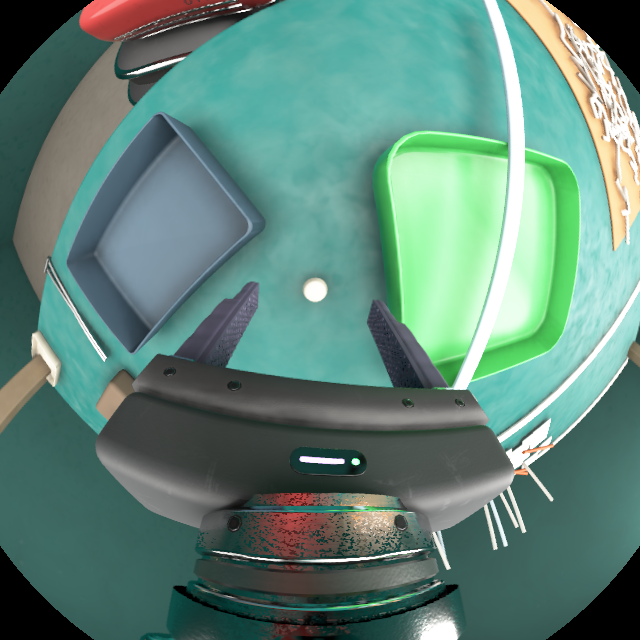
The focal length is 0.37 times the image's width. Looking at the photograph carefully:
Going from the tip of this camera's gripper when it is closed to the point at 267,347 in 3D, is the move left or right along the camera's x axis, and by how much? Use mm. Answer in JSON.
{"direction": "left", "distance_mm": 60}

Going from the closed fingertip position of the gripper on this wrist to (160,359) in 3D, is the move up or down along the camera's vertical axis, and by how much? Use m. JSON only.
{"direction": "down", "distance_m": 0.029}

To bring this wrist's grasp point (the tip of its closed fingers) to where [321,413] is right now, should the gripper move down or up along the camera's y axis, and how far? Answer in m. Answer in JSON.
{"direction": "down", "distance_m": 0.043}

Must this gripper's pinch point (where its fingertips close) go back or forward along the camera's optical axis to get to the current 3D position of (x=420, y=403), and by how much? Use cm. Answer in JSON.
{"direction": "back", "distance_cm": 13.3}

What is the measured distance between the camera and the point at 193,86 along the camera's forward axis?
0.14 metres

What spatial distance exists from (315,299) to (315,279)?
0.02 metres

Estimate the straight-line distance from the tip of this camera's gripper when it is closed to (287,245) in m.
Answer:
0.07

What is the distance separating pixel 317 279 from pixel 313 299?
0.02m

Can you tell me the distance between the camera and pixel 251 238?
0.695 ft

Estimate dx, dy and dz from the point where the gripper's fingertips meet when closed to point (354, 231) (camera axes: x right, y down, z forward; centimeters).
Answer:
(4.0, -7.6, 2.1)

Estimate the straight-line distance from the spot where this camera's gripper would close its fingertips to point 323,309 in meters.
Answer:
0.06

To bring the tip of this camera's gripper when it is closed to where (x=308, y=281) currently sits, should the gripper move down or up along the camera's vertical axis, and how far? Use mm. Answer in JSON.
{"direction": "up", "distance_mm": 24}

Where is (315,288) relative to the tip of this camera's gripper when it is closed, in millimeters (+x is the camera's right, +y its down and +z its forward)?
(0, -17, 27)

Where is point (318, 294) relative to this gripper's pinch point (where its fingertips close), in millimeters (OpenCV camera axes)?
(3, -11, 29)

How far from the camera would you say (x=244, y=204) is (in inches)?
6.99

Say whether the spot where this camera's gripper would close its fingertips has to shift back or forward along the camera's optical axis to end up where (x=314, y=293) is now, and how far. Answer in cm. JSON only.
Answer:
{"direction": "forward", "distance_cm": 2.8}

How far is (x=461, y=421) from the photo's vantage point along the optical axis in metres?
0.07

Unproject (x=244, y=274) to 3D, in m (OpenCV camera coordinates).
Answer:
(-0.082, -0.050, 0.246)

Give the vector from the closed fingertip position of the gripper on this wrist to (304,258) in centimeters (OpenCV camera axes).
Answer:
(-1.2, -4.9, 3.3)

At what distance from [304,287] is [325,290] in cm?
2.2
